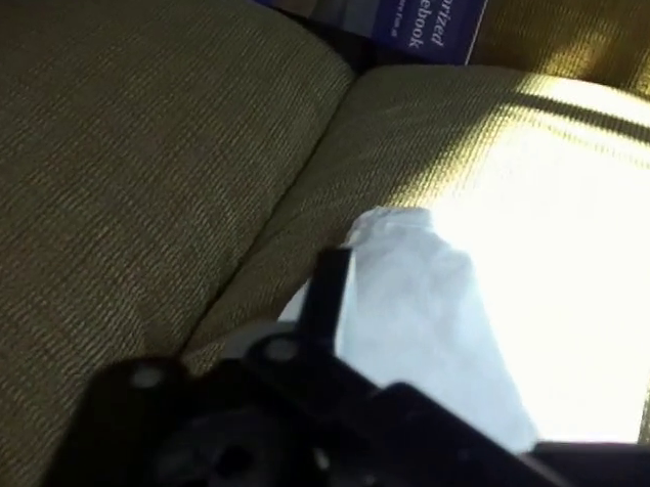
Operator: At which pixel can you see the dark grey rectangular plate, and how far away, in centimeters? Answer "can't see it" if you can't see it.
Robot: can't see it
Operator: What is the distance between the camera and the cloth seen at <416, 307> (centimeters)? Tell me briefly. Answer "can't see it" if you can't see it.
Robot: Around 37.1 centimetres.
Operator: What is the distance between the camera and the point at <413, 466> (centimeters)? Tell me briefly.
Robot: Somewhere near 8.5 centimetres.
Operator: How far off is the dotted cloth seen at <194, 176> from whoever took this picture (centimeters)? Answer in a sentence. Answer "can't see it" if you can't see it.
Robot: can't see it
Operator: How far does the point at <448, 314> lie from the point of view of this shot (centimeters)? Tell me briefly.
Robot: Close to 36.8 centimetres.
